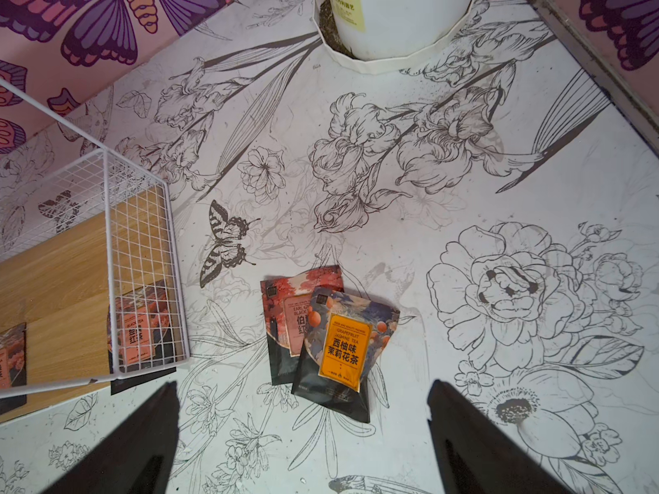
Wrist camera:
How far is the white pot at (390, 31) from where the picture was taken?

It's about 252 mm away.

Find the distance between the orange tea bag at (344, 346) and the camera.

The orange tea bag at (344, 346) sits about 234 mm away.

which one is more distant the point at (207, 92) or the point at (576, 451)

The point at (207, 92).

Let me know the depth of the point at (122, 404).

Estimated at 278 mm.

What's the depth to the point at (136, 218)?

Roughly 306 mm from the viewpoint.

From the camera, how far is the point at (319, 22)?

Depth: 307 mm.

